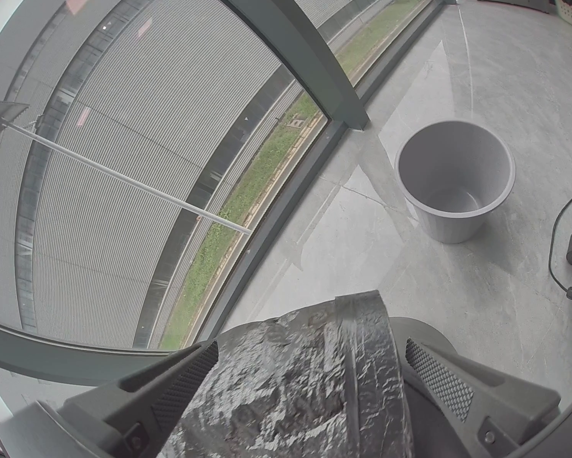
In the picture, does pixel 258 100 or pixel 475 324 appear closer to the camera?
pixel 475 324

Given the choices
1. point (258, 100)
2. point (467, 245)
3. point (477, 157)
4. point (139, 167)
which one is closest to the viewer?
point (477, 157)

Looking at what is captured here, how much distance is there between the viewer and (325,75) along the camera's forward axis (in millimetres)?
574

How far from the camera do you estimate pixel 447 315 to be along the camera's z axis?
367mm

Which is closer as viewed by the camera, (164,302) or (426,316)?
(426,316)

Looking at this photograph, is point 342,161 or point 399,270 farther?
point 342,161

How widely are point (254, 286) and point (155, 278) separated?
41.1cm

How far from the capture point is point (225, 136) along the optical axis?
0.65 metres

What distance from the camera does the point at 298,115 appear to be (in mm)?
753

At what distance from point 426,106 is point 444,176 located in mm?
396

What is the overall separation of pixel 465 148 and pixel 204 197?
31.02 inches

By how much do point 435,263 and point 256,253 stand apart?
26.03 inches

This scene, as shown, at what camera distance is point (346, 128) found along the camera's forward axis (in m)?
0.81

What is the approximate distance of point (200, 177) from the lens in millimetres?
664

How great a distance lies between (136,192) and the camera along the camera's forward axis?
0.56m

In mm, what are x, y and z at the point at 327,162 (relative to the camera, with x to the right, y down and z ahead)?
(173, -284, 821)

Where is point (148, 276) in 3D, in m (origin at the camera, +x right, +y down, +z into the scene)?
(-0.541, 0.173, 0.686)

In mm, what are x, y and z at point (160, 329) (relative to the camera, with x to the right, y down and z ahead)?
(-611, 463, 800)

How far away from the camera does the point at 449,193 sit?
1.477ft

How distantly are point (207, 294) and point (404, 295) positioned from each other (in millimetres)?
822

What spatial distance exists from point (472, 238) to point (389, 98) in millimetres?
694

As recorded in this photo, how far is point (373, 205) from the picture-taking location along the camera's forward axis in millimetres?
614

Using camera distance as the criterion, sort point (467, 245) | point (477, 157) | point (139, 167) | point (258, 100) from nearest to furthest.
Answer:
point (477, 157) → point (467, 245) → point (139, 167) → point (258, 100)
